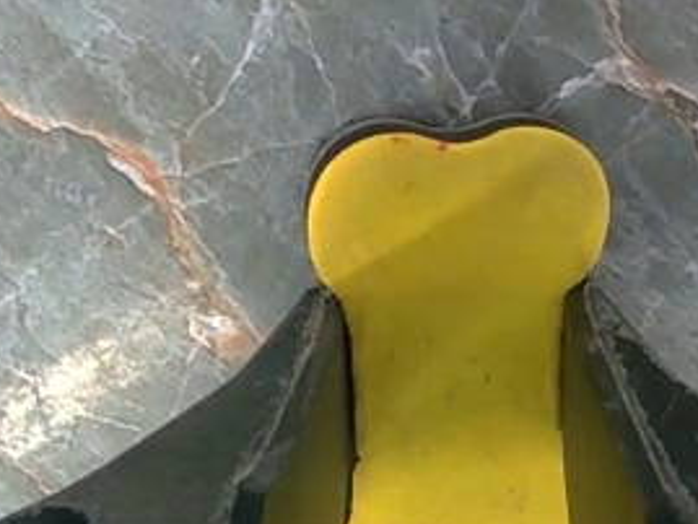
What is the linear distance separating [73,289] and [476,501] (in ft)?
0.201

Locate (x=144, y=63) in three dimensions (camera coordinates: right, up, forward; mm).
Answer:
(-26, 26, 147)

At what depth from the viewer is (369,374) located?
0.143 m

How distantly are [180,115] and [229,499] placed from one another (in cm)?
7.7

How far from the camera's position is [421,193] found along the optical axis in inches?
5.36

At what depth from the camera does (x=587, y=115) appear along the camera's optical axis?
15.0 centimetres

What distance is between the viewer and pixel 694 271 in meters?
0.158

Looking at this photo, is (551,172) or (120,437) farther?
(120,437)

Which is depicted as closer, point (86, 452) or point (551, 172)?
point (551, 172)

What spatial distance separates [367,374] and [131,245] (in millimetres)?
38

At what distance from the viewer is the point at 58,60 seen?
0.482 ft

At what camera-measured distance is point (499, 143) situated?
134mm

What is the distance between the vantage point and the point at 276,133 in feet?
0.493

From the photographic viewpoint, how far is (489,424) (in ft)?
0.475

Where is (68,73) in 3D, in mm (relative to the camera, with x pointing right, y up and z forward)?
(-36, 24, 147)

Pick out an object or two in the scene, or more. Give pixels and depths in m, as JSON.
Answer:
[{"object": "yellow block", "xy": [455, 195], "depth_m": 0.136}]

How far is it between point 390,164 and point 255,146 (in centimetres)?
2.3
